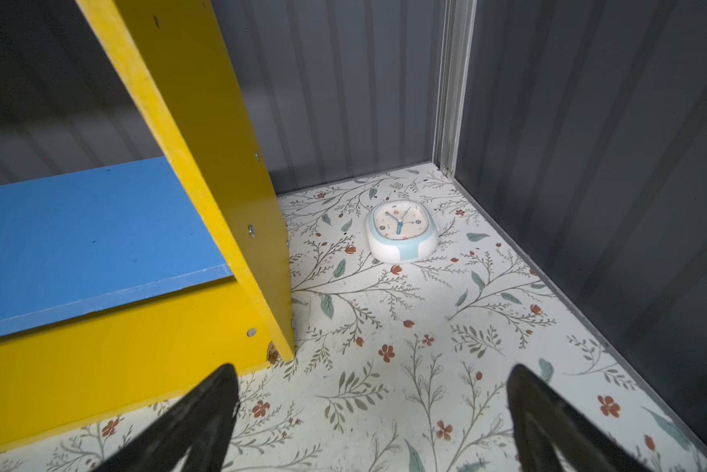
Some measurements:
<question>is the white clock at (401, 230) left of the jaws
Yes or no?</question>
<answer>no</answer>
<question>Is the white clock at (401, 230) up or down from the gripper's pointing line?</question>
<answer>down</answer>
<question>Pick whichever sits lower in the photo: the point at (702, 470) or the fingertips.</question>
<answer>the point at (702, 470)</answer>
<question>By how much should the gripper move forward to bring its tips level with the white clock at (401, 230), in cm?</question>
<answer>~26.6 centimetres</answer>
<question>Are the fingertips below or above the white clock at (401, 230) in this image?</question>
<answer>below</answer>
